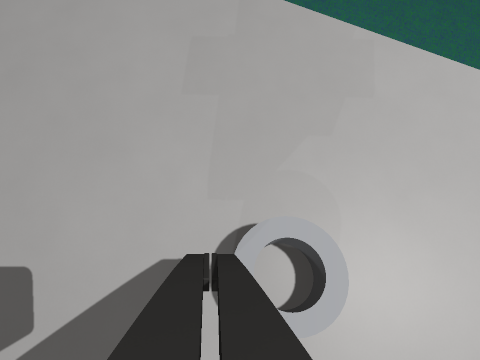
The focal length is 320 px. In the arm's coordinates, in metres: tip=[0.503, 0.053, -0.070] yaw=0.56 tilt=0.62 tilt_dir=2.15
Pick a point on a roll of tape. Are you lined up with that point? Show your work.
Roll of tape: pixel (320, 262)
Where the gripper would land if it went straight down: (211, 262)
Error right in the picture ≈ 0.051 m
Error up in the picture ≈ -0.001 m
Picture right, in the arm's axes = (cos(yaw), sin(yaw)) = (cos(0.56), sin(0.56)) = (0.847, 0.531)
Picture up, in the arm's axes = (-sin(yaw), cos(yaw)) = (-0.531, 0.847)
Move = error right × picture right + error up × picture up = 0.051 × (0.847, 0.531) + (-0.001) × (-0.531, 0.847) = (0.044, 0.026) m
Goal = tip + move = (0.503, 0.053) + (0.044, 0.026) = (0.547, 0.079) m
Length of the move = √(0.044² + 0.026²) = 0.051 m
Lined up (within 0.02 m)? 0.051 ≥ 0.02, so no
